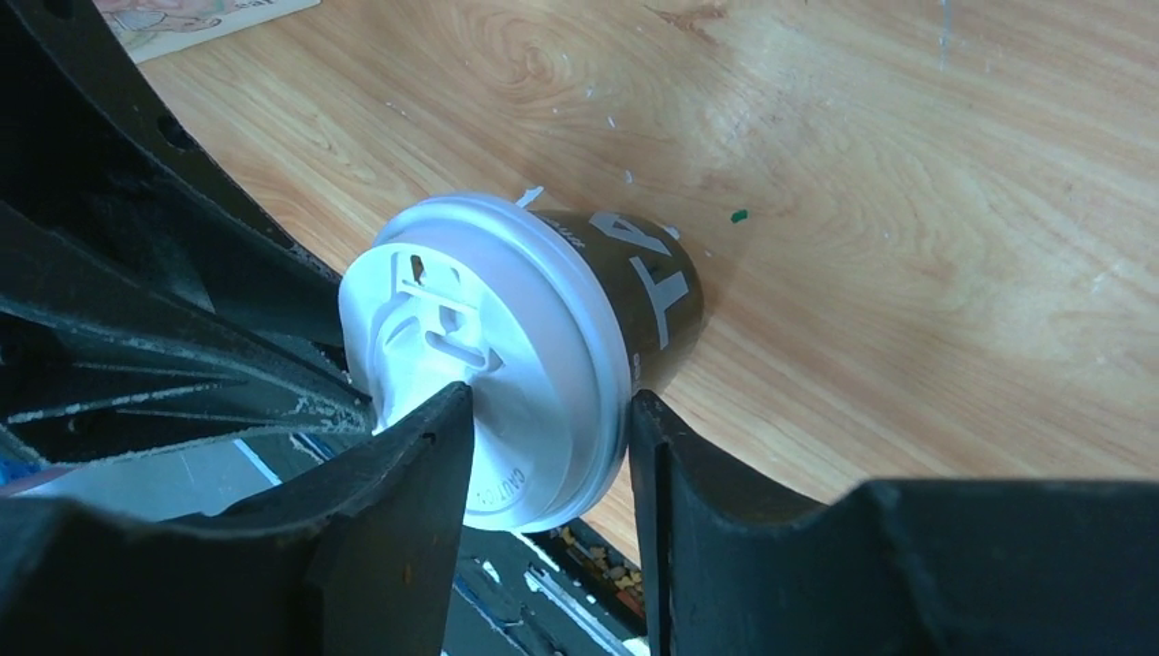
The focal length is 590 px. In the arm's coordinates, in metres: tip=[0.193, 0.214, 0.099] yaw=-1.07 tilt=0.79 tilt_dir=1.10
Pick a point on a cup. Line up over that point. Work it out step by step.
Cup: pixel (656, 287)
Spot straight below the gripper: (550, 395)
Offset right in the picture ≈ 0.011 m
Offset up in the picture ≈ 0.022 m
Picture right, in the arm's axes = (cos(yaw), sin(yaw)) = (cos(-1.07), sin(-1.07)) = (0.480, -0.877)
Picture up, in the arm's axes = (-sin(yaw), cos(yaw)) = (0.877, 0.480)
Move = offset right × picture right + offset up × picture up = 0.011 × (0.480, -0.877) + 0.022 × (0.877, 0.480) = (0.025, 0.001) m
New position = tip + move = (0.193, 0.214) + (0.025, 0.001) = (0.218, 0.215) m
Distance to move = √(0.025² + 0.001²) = 0.025 m
Lined up before moving (within 0.02 m)? 0.025 ≥ 0.02, so no
